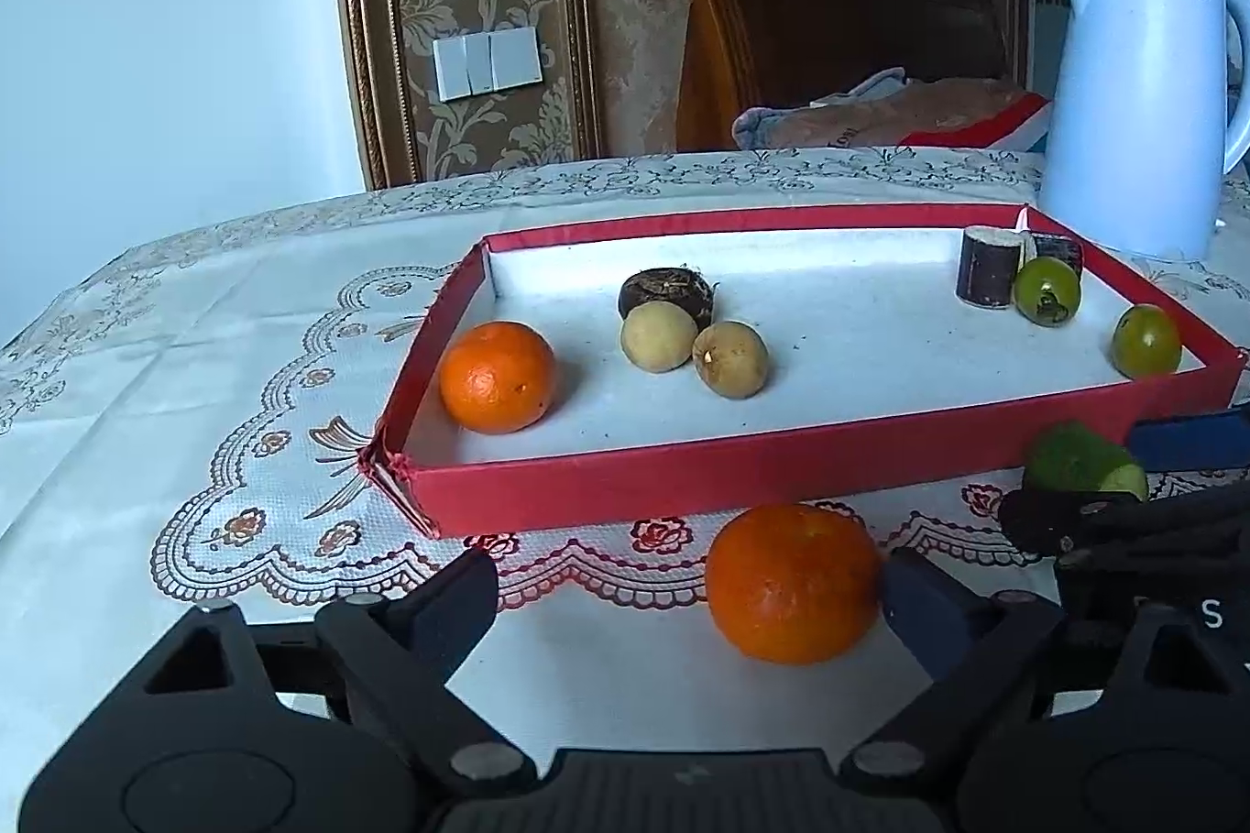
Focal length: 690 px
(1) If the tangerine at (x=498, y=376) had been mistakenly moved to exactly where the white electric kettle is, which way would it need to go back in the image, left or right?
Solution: left
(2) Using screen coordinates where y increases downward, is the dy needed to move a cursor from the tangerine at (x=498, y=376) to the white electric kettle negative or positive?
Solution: negative
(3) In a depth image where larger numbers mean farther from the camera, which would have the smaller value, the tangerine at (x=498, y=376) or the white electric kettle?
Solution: the tangerine
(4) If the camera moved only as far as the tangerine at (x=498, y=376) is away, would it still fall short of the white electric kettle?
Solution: yes
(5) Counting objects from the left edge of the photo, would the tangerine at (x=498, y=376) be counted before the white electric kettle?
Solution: yes
